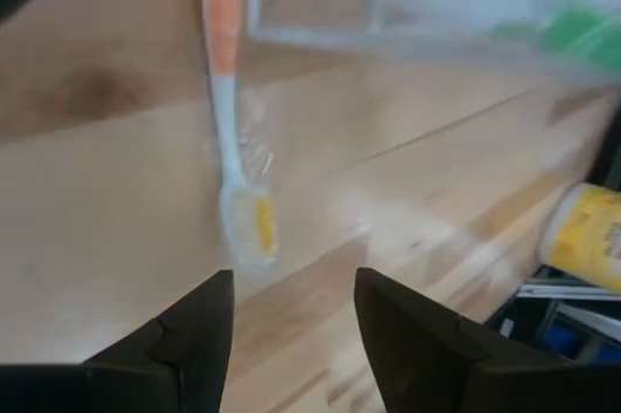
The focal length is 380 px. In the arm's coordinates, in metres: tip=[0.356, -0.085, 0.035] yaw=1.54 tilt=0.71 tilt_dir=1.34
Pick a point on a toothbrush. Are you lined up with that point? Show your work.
Toothbrush: at (247, 217)
Going straight down, the gripper lands at: (217, 228)
Offset right in the picture ≈ 0.013 m
Offset up in the picture ≈ -0.001 m
Picture right, in the arm's axes = (cos(yaw), sin(yaw)) = (cos(1.54), sin(1.54)) = (0.031, 1.000)
Picture up, in the arm's axes = (-sin(yaw), cos(yaw)) = (-1.000, 0.031)
Move = offset right * picture right + offset up * picture up = 0.013 * (0.031, 1.000) + (-0.001) * (-1.000, 0.031) = (0.001, 0.013) m
Target = tip + move = (0.356, -0.085) + (0.001, 0.013) = (0.357, -0.072) m
Distance to move = sqrt(0.001^2 + 0.013^2) = 0.013 m
Lined up (within 0.02 m)? 0.013 < 0.02, so yes
